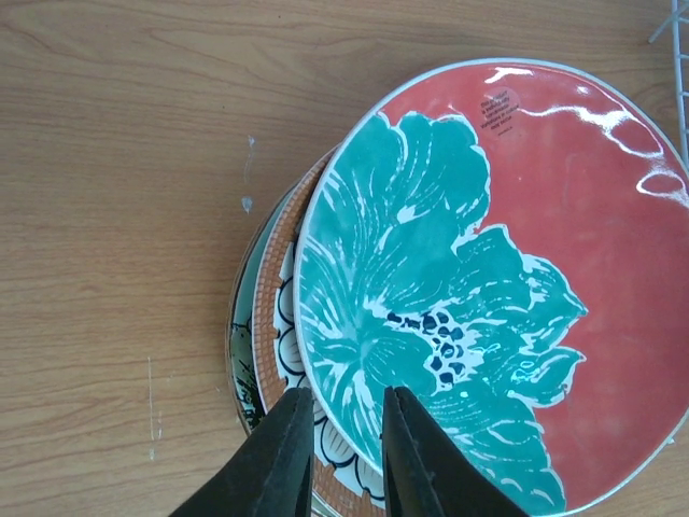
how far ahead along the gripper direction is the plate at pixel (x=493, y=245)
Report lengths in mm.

124 millimetres.

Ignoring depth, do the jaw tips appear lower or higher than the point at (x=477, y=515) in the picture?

Higher.

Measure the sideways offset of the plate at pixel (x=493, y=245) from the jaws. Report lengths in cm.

Right 7.4 centimetres.

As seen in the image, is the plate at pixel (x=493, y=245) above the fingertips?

Yes.

